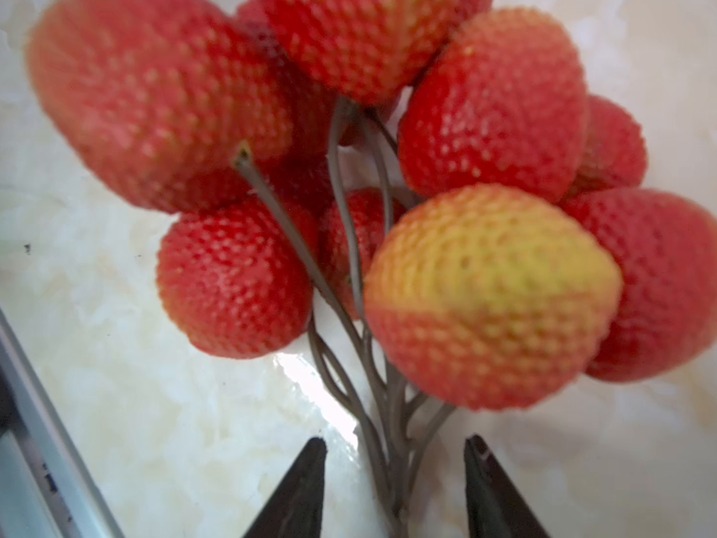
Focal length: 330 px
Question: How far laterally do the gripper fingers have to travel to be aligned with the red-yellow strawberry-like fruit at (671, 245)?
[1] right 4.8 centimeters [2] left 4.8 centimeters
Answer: 1

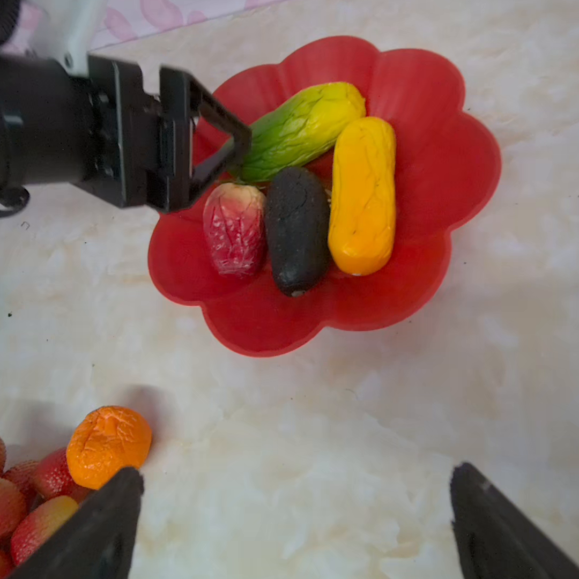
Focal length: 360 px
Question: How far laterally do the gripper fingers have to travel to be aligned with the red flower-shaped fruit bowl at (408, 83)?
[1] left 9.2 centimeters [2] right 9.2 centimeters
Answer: 2

